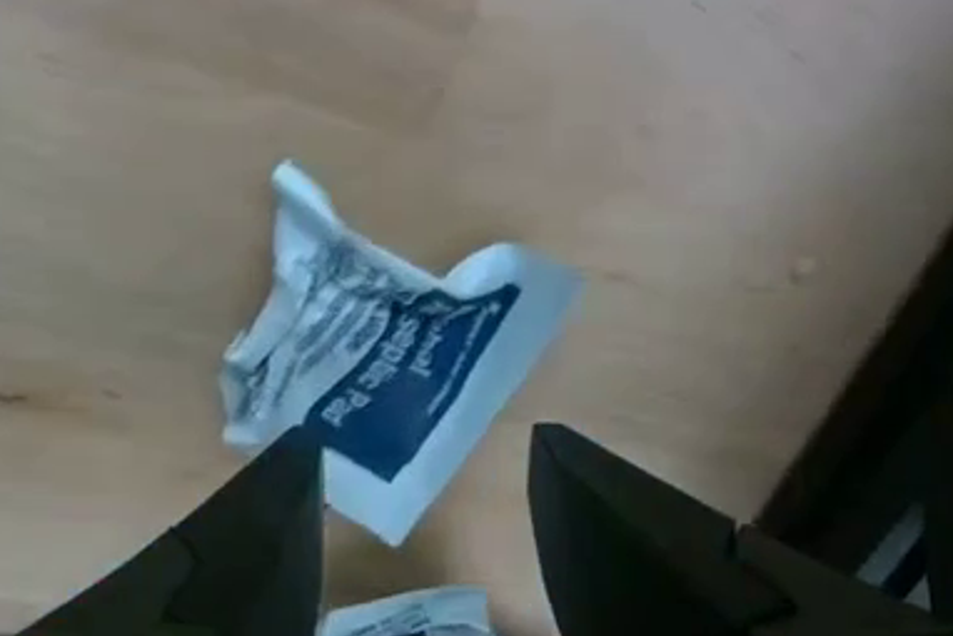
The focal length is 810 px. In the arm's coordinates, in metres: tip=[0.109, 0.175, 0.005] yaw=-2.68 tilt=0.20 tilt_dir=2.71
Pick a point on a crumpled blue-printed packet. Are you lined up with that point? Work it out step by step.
Crumpled blue-printed packet: pixel (385, 372)
Where the gripper would land: (431, 412)
Error right in the image: about -0.008 m
Error up in the image: about 0.007 m
Image right, in the arm's axes = (cos(yaw), sin(yaw)) = (cos(-2.68), sin(-2.68)) = (-0.895, -0.445)
Image up, in the arm's axes = (-sin(yaw), cos(yaw)) = (0.445, -0.895)
Move = error right * image right + error up * image up = -0.008 * (-0.895, -0.445) + 0.007 * (0.445, -0.895) = (0.010, -0.003) m
Goal = tip + move = (0.109, 0.175) + (0.010, -0.003) = (0.119, 0.172) m
Distance to move = sqrt(0.010^2 + (-0.003)^2) = 0.010 m
Lined up (within 0.02 m)? 0.010 < 0.02, so yes
